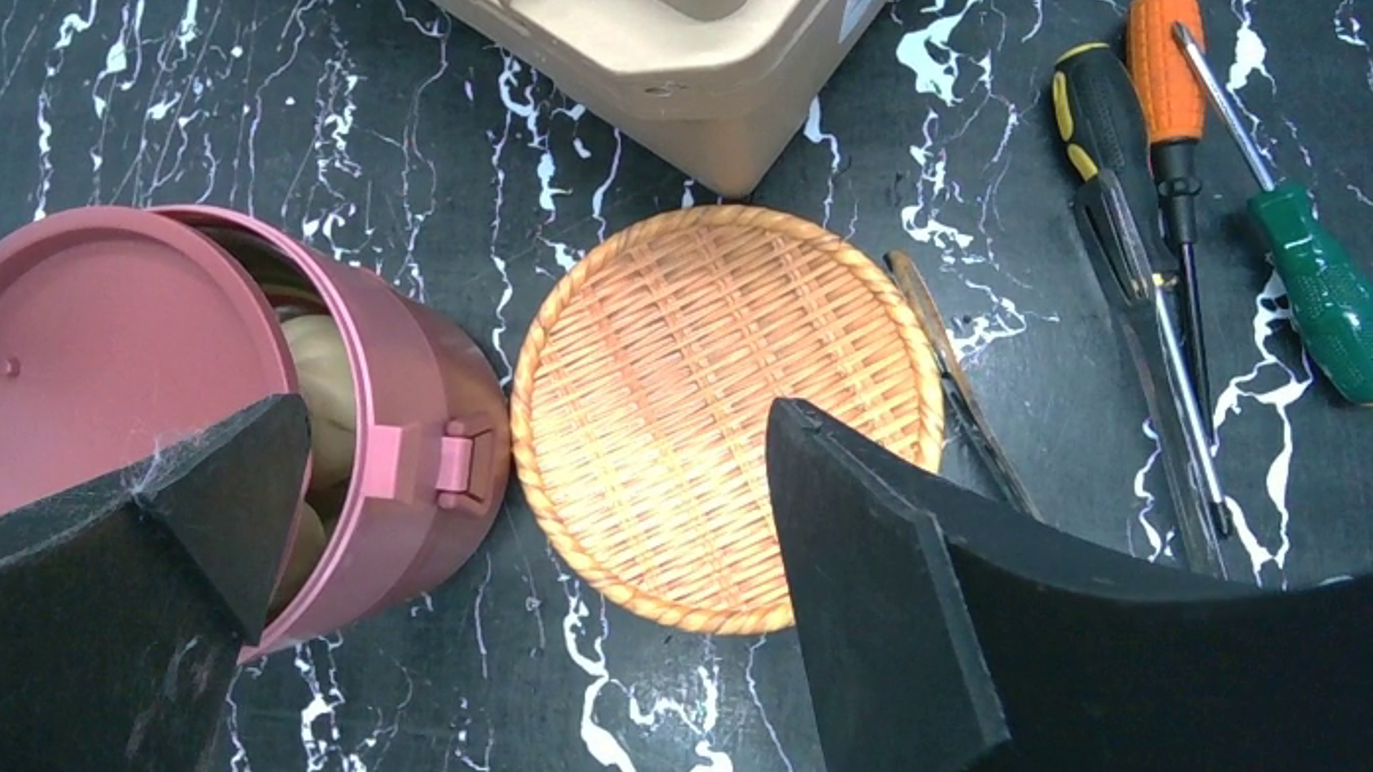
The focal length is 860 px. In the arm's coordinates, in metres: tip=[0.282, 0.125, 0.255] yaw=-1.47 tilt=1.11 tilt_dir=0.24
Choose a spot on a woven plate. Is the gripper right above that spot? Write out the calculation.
Woven plate: at (721, 314)
Spot straight below the gripper: (690, 468)
Error right in the image ≈ 0.017 m
Error up in the image ≈ 0.066 m
Image right, in the arm's axes = (cos(yaw), sin(yaw)) = (cos(-1.47), sin(-1.47)) = (0.101, -0.995)
Image up, in the arm's axes = (-sin(yaw), cos(yaw)) = (0.995, 0.101)
Move = error right * image right + error up * image up = 0.017 * (0.101, -0.995) + 0.066 * (0.995, 0.101) = (0.067, -0.010) m
Target = tip + move = (0.282, 0.125) + (0.067, -0.010) = (0.349, 0.115) m
Distance to move = sqrt(0.067^2 + (-0.010)^2) = 0.068 m
Lined up (within 0.02 m)? 0.068 >= 0.02, so no
